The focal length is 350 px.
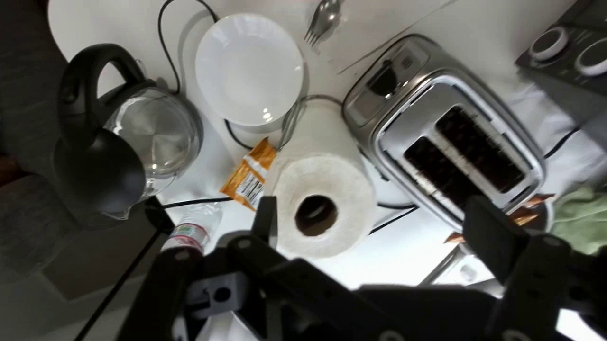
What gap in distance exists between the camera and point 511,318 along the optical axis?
0.245ft

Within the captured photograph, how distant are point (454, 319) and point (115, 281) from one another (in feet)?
6.679

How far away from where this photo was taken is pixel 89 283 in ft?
5.911

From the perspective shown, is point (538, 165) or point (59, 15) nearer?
point (538, 165)

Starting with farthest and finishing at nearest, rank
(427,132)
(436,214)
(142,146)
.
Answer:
(142,146) → (436,214) → (427,132)

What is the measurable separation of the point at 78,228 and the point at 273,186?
99.0 centimetres

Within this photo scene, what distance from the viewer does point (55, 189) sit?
41.01 inches

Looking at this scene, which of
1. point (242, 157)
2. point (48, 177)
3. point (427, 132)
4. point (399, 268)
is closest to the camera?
point (427, 132)

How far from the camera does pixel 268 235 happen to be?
0.127 m

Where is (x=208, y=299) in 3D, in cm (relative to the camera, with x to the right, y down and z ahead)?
(-3.1, 4.1, 11.2)

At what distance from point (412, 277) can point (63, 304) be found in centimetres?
191.7

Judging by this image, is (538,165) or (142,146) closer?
(538,165)

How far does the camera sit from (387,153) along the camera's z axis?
0.426m

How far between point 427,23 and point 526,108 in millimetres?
215

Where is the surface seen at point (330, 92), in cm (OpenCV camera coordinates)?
(4.1, -13.2, 57.5)

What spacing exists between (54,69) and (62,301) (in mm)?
1432

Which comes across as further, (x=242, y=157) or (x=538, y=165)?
(x=242, y=157)

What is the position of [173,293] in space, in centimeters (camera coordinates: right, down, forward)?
(-3.5, 3.2, 9.2)

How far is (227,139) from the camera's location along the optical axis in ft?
2.024

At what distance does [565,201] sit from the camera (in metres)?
0.608

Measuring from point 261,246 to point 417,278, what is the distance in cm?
68.3

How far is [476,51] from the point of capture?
1.758 ft

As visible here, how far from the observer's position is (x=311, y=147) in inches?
13.36
